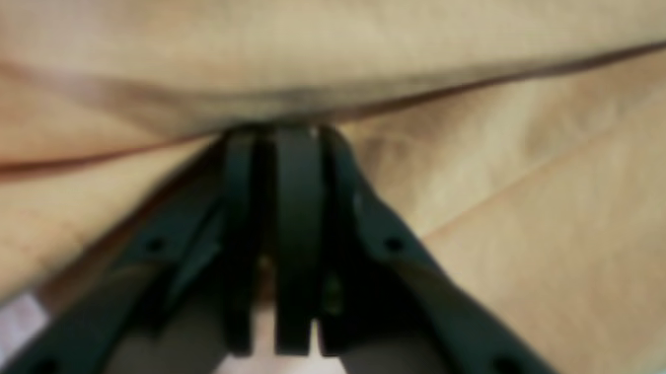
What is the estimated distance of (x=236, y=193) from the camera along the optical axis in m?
0.089

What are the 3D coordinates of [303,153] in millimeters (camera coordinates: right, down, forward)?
(-6, -6, 94)

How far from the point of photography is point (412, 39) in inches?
4.44

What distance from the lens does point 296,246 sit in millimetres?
88

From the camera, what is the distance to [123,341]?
64mm

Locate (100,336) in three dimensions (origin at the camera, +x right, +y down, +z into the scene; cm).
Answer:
(-2.9, 1.8, 6.3)

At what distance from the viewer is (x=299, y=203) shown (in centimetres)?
8.8

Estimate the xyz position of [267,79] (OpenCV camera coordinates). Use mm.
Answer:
(-13, -21, 105)

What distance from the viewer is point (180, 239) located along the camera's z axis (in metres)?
0.083

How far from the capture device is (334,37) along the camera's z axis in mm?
107

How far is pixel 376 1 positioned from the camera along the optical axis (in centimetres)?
10.9

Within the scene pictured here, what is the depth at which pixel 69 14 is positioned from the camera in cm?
9.1
